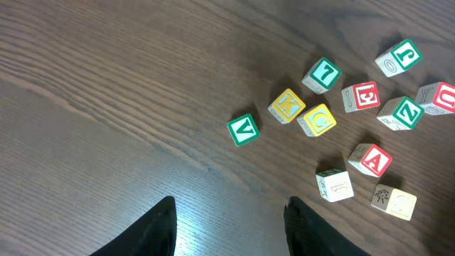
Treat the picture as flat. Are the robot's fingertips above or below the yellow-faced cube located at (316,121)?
The robot's fingertips appear below the yellow-faced cube located at (316,121) in the picture.

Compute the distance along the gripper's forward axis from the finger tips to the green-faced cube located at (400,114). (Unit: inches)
7.1 inches.

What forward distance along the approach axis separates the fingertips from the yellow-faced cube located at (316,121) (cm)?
Around 17.6 centimetres to go.

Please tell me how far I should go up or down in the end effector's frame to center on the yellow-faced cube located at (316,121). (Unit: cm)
Go 3.9 centimetres down.

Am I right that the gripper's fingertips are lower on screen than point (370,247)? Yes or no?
No.

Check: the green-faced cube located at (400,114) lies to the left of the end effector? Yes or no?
no

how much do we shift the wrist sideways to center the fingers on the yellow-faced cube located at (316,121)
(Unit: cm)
Around 10.3 centimetres to the right.

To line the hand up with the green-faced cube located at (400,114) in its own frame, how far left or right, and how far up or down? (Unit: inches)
The gripper should go 8.0 inches to the right and 1.3 inches down.

